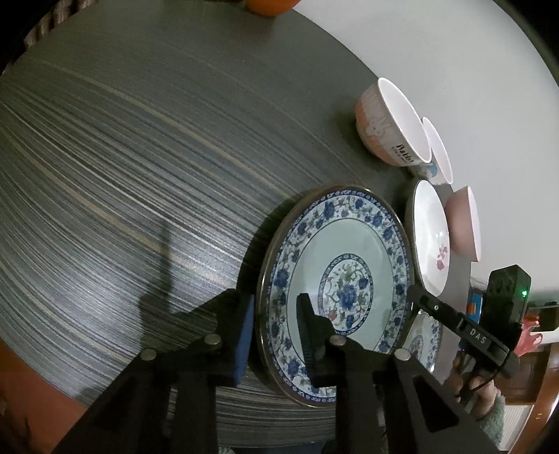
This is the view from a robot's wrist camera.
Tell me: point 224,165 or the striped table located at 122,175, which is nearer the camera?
striped table located at 122,175
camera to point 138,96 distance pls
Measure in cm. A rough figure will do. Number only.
11
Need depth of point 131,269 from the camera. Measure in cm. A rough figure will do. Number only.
11
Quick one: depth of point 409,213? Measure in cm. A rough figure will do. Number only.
22
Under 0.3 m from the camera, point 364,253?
yes
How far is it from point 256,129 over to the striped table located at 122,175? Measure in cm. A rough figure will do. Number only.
11
